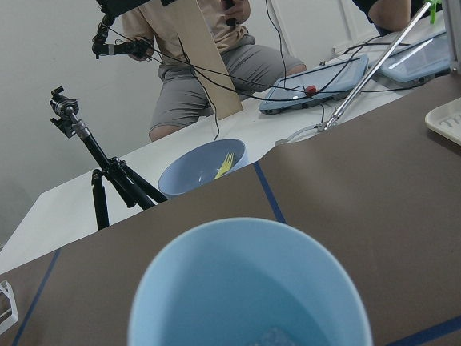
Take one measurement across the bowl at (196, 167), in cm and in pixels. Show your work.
True size ~ 19.4 cm
Edge pixels: (159, 185), (244, 145)
Apparent size = sqrt((244 - 159)**2 + (185 - 145)**2) = 94 px
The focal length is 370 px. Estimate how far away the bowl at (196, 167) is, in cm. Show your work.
Distance = focal length * true size / apparent size = 370 * 19.4 / 94 = 76.4 cm
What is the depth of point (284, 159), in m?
0.618
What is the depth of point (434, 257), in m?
0.348
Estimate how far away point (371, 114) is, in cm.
62.7
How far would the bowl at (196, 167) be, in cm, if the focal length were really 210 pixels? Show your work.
Distance = focal length * true size / apparent size = 210 * 19.4 / 94 = 43.3 cm
